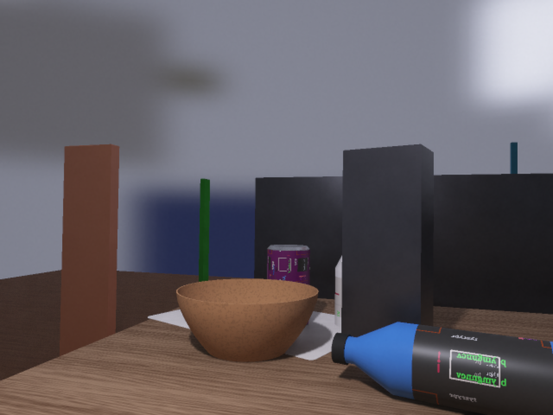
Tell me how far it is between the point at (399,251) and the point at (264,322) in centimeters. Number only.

17.8

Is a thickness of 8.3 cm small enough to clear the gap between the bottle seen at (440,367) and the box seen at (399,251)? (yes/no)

no

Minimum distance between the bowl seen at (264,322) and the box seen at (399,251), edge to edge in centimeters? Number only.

3.0

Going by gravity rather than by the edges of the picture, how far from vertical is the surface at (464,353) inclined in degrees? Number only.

40

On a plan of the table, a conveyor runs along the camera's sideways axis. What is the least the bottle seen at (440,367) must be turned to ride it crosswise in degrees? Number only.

62

